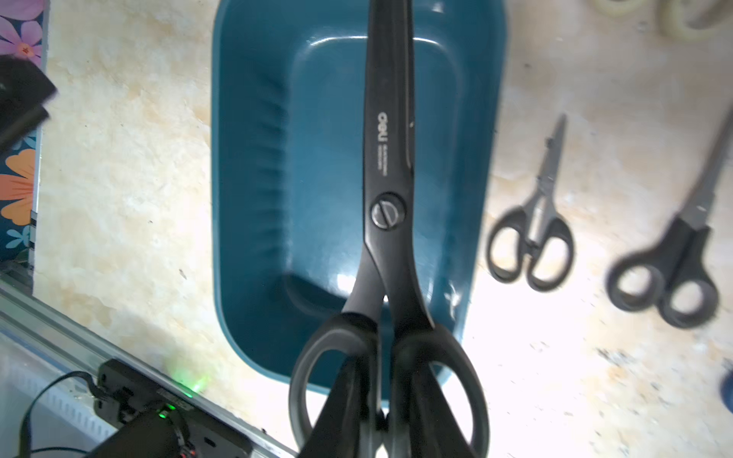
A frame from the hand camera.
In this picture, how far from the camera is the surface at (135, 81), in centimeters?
23.9
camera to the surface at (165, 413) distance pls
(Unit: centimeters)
27.8
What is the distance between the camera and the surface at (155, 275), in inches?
10.5
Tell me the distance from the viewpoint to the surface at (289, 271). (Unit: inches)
9.0
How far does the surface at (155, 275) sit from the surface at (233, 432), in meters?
0.176
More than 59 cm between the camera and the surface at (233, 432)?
no
